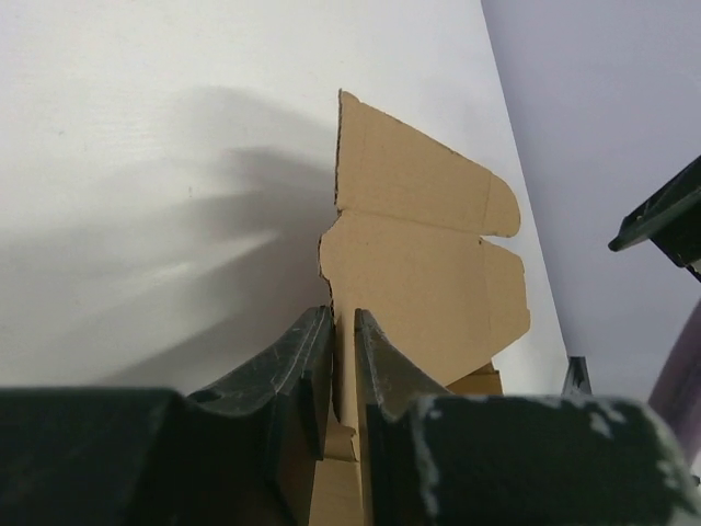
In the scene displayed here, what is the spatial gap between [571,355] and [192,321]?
0.775 metres

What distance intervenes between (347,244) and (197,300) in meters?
0.067

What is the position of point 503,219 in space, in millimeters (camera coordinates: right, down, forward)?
(116, -34, 320)

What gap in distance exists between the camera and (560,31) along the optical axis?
2.149ft

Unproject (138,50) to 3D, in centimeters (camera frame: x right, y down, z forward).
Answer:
(-8.6, -8.9, 17.6)

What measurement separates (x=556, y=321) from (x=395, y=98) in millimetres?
561

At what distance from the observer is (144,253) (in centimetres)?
16.4

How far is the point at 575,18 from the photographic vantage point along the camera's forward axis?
2.103ft

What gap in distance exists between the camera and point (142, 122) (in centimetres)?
17.2

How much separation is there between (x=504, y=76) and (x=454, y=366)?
0.633 metres

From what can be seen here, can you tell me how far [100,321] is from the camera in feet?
0.483

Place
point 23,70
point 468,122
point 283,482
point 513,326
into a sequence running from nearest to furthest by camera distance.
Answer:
1. point 283,482
2. point 23,70
3. point 513,326
4. point 468,122

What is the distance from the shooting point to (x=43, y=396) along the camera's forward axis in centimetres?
3.4

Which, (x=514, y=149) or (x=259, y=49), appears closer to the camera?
(x=259, y=49)

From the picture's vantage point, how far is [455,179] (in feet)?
0.839

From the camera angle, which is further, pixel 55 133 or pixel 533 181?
pixel 533 181

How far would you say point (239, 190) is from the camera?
0.680 feet

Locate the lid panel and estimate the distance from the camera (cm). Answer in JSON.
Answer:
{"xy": [422, 253], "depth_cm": 22.4}
